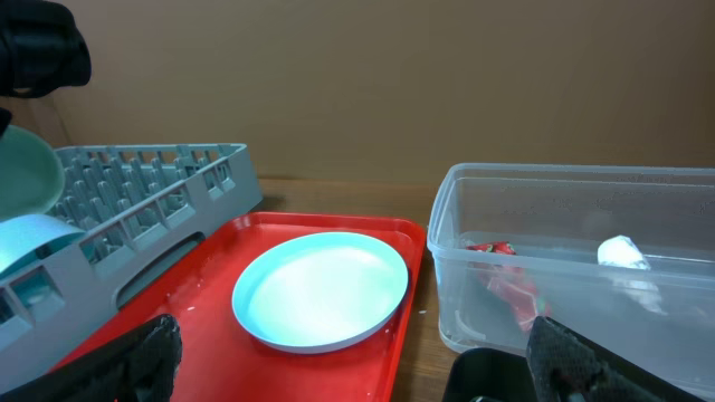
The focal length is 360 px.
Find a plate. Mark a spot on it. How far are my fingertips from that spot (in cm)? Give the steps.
Where the fingertips would meet: pixel (353, 333), depth ≈ 9.5 cm
Plate: pixel (318, 290), depth ≈ 39.5 cm
Forward = object depth - fingertip depth = 39.5 - 9.5 = 30.0 cm
Right of the fingertips ≈ -3.8 cm
Down from the fingertips ≈ 6.4 cm
Total distance = sqrt(forward^2 + right^2 + down^2) = sqrt(30.0^2 + (-3.8)^2 + 6.4^2) = 30.9 cm
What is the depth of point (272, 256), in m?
0.441
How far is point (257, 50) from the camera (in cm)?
62.5
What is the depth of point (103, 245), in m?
0.389
